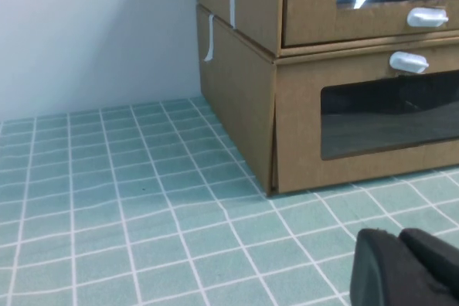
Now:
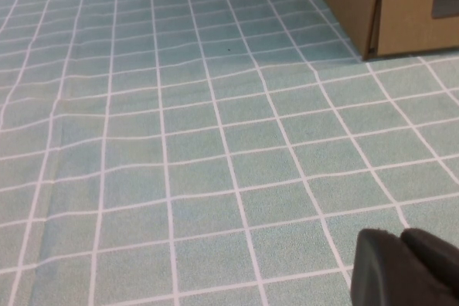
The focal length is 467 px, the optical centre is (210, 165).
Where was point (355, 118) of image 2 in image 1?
[262, 256]
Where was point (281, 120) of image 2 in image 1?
[194, 261]
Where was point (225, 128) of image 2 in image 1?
[138, 274]
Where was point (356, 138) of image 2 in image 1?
[264, 278]
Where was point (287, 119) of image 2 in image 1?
[199, 260]
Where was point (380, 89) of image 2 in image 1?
[284, 225]
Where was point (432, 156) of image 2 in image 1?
[333, 293]
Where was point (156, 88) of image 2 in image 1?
[69, 233]
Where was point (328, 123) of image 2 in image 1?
[238, 262]
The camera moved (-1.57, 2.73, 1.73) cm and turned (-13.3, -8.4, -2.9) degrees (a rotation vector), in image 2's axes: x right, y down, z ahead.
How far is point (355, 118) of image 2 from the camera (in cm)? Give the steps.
Match in image 1: (262, 256)
Lens distortion: small
Without the rotation = (262, 256) rotated by (13.3, 8.4, 2.9) degrees = (330, 152)
Shift in y = 152 - 118 = 34 px
Pixels from centre = 152 - 165 = -13 px
Depth = (focal length · move down - pixels from centre · move ahead) / shift = (467 · 2.73 - (-13) · 1.73) / 34 = (1274.91 - (-22.49)) / 34 = 1297.4 / 34 = 38.2 cm
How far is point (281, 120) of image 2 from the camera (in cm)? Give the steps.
Match in image 1: (194, 261)
Lens distortion: small
Without the rotation = (194, 261) rotated by (13.3, 8.4, 2.9) degrees = (261, 152)
Shift in y = 152 - 120 = 32 px
Pixels from centre = 152 - 165 = -13 px
Depth = (focal length · move down - pixels from centre · move ahead) / shift = (467 · 2.73 - (-13) · 1.73) / 32 = (1274.91 - (-22.49)) / 32 = 1297.4 / 32 = 40.5 cm
